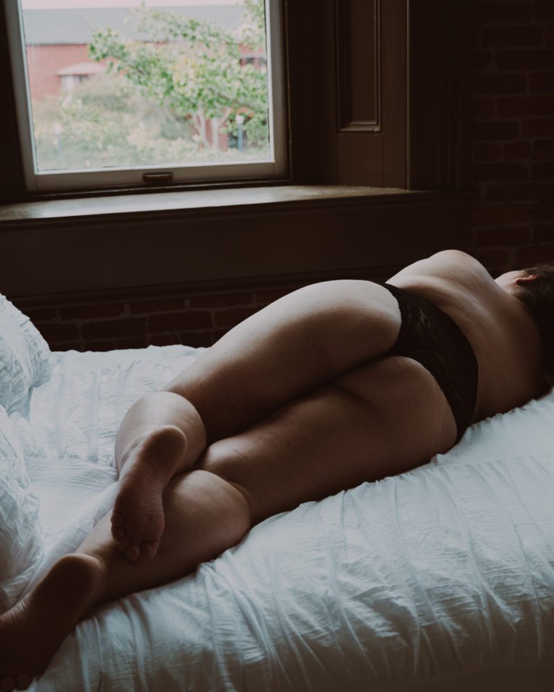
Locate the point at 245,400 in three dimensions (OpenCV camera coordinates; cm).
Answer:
(-5, 9, 136)

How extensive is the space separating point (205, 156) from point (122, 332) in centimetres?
78

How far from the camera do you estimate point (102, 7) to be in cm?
287

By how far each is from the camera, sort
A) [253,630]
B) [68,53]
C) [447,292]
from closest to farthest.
[253,630] < [447,292] < [68,53]

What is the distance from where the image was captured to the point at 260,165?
3.11 metres

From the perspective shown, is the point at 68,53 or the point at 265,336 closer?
the point at 265,336

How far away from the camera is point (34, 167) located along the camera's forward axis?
2.94 m

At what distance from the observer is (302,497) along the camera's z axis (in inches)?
49.6

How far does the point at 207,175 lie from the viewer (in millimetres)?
3076

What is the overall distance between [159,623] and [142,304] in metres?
1.96

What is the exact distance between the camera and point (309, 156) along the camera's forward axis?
10.2ft

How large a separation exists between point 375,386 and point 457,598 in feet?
1.39

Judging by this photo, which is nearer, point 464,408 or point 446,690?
point 446,690

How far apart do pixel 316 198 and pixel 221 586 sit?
1.95 metres

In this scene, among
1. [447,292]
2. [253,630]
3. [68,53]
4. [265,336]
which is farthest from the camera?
[68,53]

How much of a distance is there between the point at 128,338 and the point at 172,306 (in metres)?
0.20

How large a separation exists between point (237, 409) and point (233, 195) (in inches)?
66.8

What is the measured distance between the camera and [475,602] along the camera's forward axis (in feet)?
3.34

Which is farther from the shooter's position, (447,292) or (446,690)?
(447,292)

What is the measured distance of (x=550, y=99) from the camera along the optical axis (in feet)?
9.50

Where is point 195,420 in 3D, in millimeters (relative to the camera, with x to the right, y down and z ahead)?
(-135, 123, 1294)

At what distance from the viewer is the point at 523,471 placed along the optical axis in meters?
1.29

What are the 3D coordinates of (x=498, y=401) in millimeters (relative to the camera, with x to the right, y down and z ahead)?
(455, 115, 1610)
